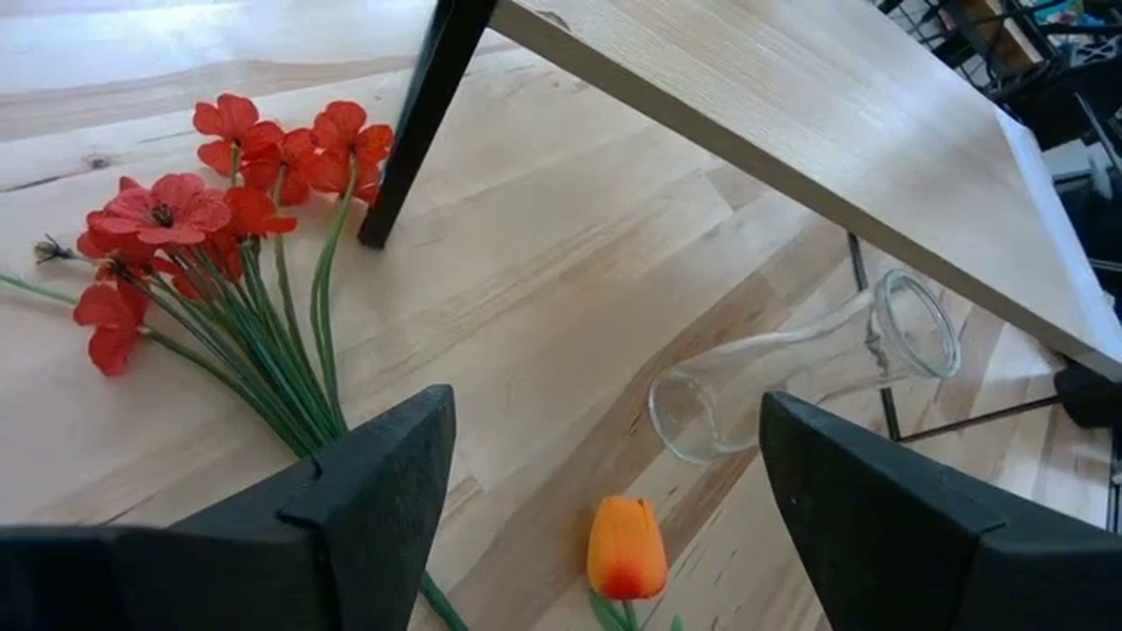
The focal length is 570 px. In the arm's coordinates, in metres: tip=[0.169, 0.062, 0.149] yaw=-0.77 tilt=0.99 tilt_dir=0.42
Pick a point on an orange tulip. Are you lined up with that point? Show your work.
Orange tulip: at (624, 542)
Spot straight below the gripper: (393, 543)
Error right in the picture ~ 0.093 m
Error up in the picture ~ 0.003 m
Picture right, in the arm's axes = (cos(yaw), sin(yaw)) = (cos(-0.77), sin(-0.77)) = (0.718, -0.696)
Picture up, in the arm's axes = (-sin(yaw), cos(yaw)) = (0.696, 0.718)
Move = error right * picture right + error up * picture up = 0.093 * (0.718, -0.696) + 0.003 * (0.696, 0.718) = (0.069, -0.063) m
Target = tip + move = (0.169, 0.062) + (0.069, -0.063) = (0.238, -0.001) m
Length of the move = sqrt(0.069**2 + (-0.063)**2) = 0.093 m
Lined up (within 0.02 m)? 0.093 >= 0.02, so no
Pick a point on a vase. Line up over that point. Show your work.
Vase: at (882, 340)
Spot straight below the gripper: (393, 543)
Error right in the picture ~ 0.157 m
Error up in the picture ~ 0.073 m
Picture right, in the arm's axes = (cos(yaw), sin(yaw)) = (cos(-0.77), sin(-0.77)) = (0.718, -0.696)
Picture up, in the arm's axes = (-sin(yaw), cos(yaw)) = (0.696, 0.718)
Move = error right * picture right + error up * picture up = 0.157 * (0.718, -0.696) + 0.073 * (0.696, 0.718) = (0.164, -0.057) m
Target = tip + move = (0.169, 0.062) + (0.164, -0.057) = (0.333, 0.005) m
Length of the move = sqrt(0.164**2 + (-0.057)**2) = 0.174 m
Lined up before moving (within 0.02 m)? 0.174 >= 0.02, so no
